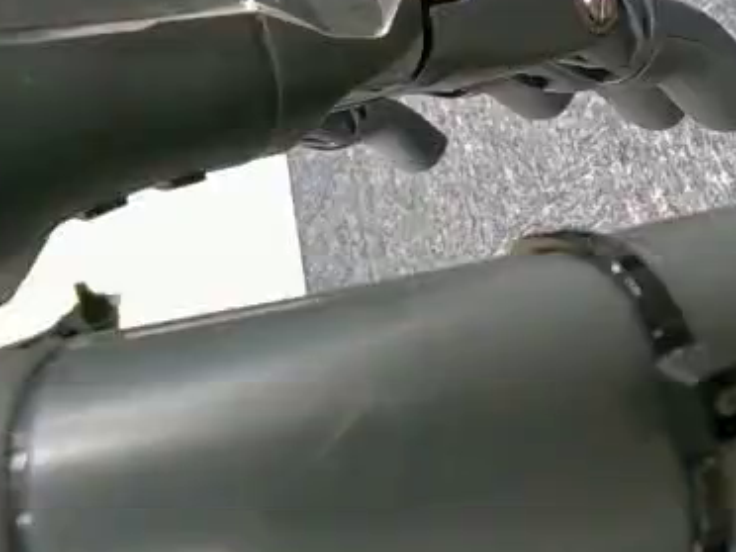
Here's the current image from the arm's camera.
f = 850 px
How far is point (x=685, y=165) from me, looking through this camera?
~718 millimetres
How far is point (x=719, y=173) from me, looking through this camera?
~684 millimetres
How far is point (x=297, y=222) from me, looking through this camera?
~1366 millimetres
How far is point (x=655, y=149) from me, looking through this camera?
~752 millimetres
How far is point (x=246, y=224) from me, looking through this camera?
~1327 millimetres
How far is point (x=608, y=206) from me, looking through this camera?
~794 millimetres
